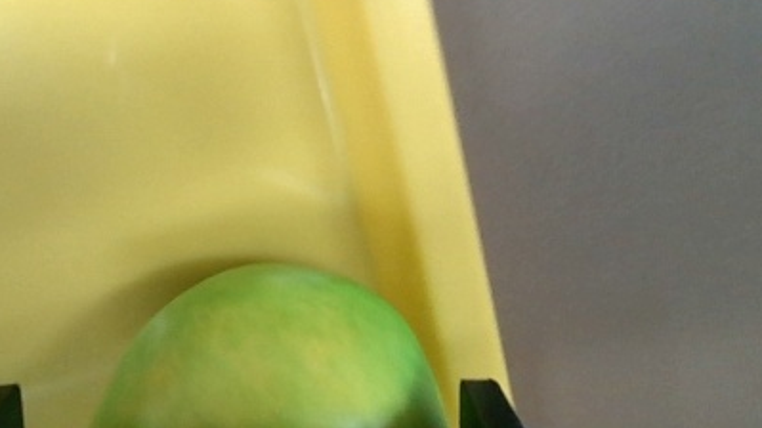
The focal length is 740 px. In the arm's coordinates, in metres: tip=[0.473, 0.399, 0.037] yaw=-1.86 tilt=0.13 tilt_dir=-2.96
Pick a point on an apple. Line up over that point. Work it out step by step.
Apple: at (275, 427)
Where the gripper would land: (242, 396)
Error right in the picture ≈ 0.007 m
Error up in the picture ≈ 0.008 m (as if seen from straight overhead; perspective puts the point's pixel below the landing spot)
Picture right, in the arm's axes = (cos(yaw), sin(yaw)) = (cos(-1.86), sin(-1.86)) = (-0.285, -0.958)
Picture up, in the arm's axes = (-sin(yaw), cos(yaw)) = (0.958, -0.285)
Move = error right × picture right + error up × picture up = 0.007 × (-0.285, -0.958) + 0.008 × (0.958, -0.285) = (0.006, -0.009) m
Goal = tip + move = (0.473, 0.399) + (0.006, -0.009) = (0.479, 0.390) m
Distance to move = √(0.006² + (-0.009)²) = 0.011 m
Lined up already (within 0.02 m)? 0.011 < 0.02, so yes
